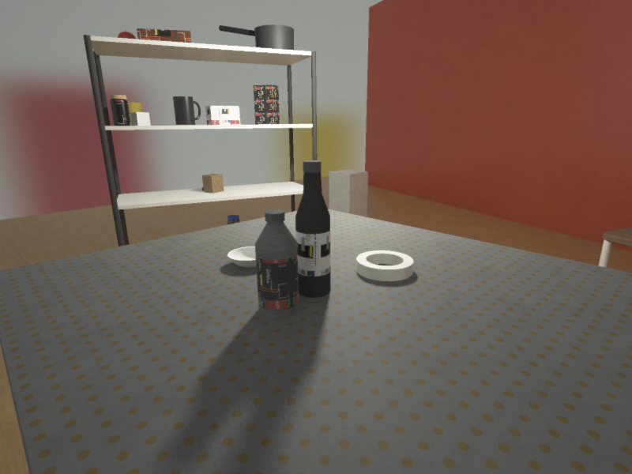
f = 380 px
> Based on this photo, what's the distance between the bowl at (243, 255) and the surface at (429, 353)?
48.2 centimetres.
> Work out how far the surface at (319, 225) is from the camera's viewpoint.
62.2 centimetres.
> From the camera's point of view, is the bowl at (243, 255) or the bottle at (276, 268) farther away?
The bowl.
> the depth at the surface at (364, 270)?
74.0 centimetres.
